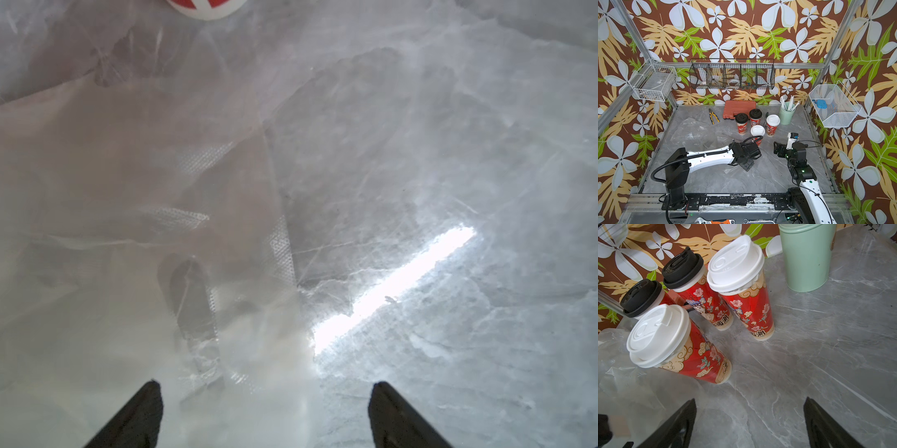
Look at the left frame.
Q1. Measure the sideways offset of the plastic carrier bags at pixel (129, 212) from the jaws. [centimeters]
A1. That's 8.0 cm to the left.

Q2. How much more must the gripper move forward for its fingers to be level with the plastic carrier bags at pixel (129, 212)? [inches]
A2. That'd be 3.5 in.

